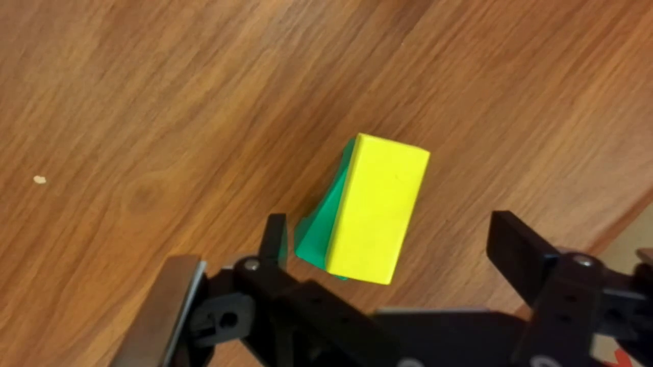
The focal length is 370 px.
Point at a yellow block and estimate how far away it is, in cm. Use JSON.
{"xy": [377, 208], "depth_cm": 16.0}
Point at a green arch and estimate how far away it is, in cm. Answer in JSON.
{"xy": [321, 232], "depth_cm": 17.5}
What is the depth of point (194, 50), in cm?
18.0
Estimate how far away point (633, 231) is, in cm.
21.7
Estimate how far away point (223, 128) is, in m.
0.189
